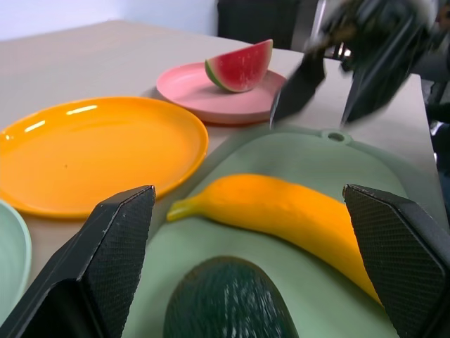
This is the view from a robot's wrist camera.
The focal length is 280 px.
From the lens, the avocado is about 4.2 inches away.
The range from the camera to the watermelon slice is 14.3 inches.
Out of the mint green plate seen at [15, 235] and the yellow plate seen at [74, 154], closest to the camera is the mint green plate.
